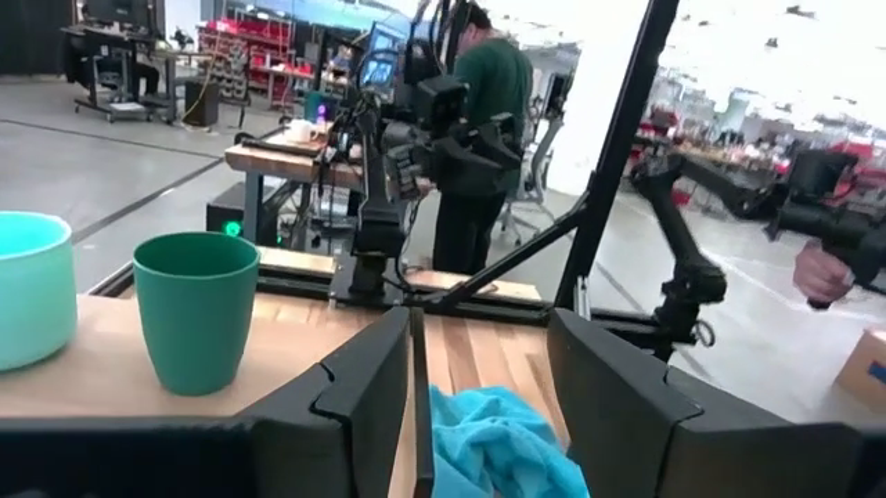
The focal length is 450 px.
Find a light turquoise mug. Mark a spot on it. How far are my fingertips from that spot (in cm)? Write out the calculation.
Where the fingertips would meet: at (487, 331), depth ≈ 11.0 cm
Light turquoise mug: at (38, 289), depth ≈ 29.3 cm
Ahead = object depth − fingertip depth = 29.3 − 11.0 = 18.3 cm
Right of the fingertips ≈ -27.9 cm
Down from the fingertips ≈ 0.5 cm
Total distance = √(ahead² + right² + down²) = √(18.3² + (-27.9)² + 0.5²) = 33.4 cm
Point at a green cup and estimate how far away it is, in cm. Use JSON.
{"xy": [191, 296], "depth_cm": 27.7}
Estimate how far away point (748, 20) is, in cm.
441.4
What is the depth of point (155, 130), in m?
5.008
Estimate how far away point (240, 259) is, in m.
0.332
